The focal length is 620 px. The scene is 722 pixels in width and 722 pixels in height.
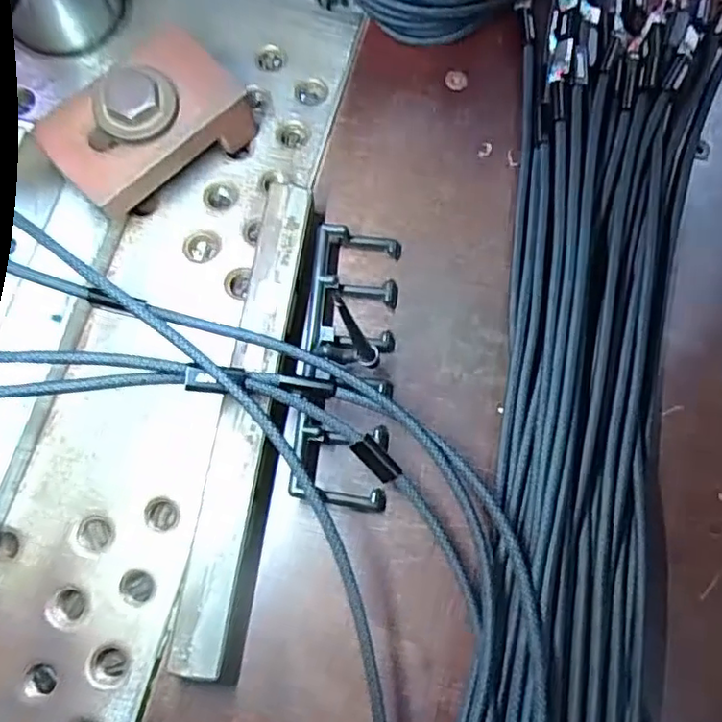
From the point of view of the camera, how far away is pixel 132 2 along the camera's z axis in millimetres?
296

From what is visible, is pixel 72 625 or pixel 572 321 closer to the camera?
pixel 72 625

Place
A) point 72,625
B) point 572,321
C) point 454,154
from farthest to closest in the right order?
point 454,154 → point 572,321 → point 72,625

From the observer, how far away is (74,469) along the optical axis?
23.2 cm

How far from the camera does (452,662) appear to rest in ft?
0.723

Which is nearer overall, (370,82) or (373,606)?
(373,606)

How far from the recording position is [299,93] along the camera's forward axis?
28.2 cm

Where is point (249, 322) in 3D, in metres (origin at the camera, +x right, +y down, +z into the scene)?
(-0.042, -0.015, 0.232)

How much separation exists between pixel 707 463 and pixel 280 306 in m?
0.176

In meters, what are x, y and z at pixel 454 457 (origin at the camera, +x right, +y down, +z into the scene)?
(0.033, 0.034, 0.220)

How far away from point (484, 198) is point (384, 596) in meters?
0.166

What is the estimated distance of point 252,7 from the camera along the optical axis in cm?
29.3

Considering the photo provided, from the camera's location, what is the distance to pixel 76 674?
0.215 m

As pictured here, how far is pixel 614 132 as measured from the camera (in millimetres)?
266

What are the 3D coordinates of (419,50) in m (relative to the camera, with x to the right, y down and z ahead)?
(0.027, -0.144, 0.287)

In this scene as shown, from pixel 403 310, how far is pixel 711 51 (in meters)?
0.191

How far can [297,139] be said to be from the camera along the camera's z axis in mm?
275

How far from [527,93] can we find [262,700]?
0.268 m

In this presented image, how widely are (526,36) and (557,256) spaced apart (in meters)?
0.110

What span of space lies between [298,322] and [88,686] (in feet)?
0.487

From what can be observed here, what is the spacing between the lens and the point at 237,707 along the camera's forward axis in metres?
0.213

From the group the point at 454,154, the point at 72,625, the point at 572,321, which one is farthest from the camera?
the point at 454,154

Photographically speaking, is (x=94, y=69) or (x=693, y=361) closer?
(x=693, y=361)
